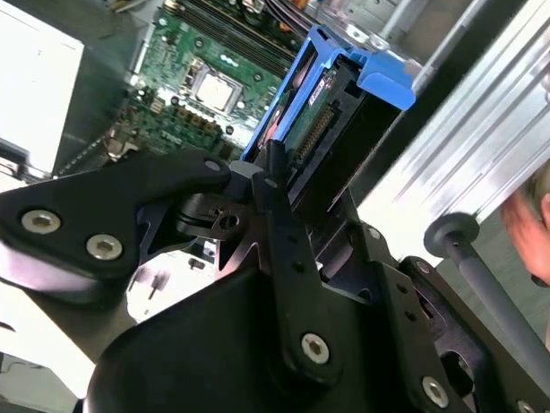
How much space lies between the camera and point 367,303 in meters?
0.094

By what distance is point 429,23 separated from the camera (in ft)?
1.146

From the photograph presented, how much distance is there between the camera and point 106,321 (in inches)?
2.69

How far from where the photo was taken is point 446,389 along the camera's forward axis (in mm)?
71

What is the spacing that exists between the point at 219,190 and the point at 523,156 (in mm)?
507

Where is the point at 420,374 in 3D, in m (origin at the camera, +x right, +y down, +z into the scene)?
(0.030, 0.034, 0.072)

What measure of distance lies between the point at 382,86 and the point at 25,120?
31.1cm

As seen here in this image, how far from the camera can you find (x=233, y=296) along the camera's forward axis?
0.251 feet

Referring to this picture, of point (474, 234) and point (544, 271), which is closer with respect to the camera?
point (474, 234)

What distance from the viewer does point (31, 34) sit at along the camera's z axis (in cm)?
26.2

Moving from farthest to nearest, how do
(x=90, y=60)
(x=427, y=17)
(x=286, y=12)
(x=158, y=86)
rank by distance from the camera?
1. (x=158, y=86)
2. (x=427, y=17)
3. (x=286, y=12)
4. (x=90, y=60)

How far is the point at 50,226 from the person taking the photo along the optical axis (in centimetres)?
6.7

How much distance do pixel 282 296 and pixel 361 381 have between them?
2.3 centimetres

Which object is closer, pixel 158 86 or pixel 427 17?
pixel 427 17

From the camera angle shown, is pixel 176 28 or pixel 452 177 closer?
pixel 176 28

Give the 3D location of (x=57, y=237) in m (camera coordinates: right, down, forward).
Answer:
(-0.040, 0.006, 0.066)

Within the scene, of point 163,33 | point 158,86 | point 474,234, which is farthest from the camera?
point 474,234

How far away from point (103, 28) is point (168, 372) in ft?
1.120

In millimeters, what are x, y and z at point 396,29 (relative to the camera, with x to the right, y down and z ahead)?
(136, -199, 392)

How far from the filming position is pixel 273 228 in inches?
3.64

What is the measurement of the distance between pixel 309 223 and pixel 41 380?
8.216ft

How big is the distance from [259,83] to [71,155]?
0.711ft

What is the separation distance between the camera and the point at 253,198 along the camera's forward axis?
0.368 feet
